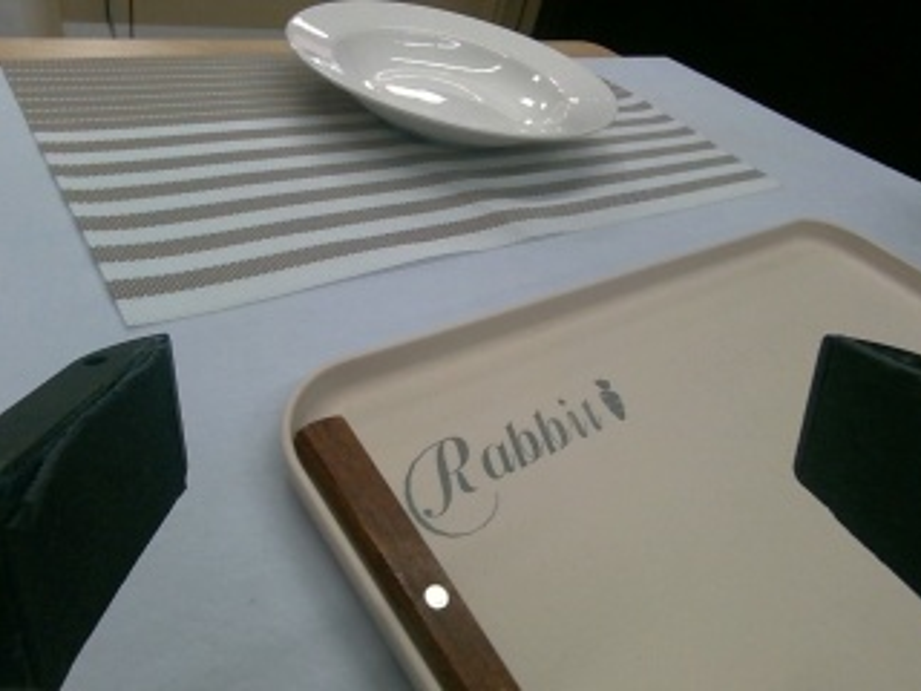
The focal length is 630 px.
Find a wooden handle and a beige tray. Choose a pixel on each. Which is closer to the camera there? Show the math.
Wooden handle: pixel (404, 568), depth ≈ 15.5 cm
Beige tray: pixel (654, 568), depth ≈ 18.7 cm
Depths: 15.5 < 18.7
Answer: wooden handle
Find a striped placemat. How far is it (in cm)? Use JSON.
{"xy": [251, 194], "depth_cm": 29.5}
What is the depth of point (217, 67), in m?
0.398
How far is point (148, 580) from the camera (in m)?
0.155
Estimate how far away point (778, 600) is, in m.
0.188
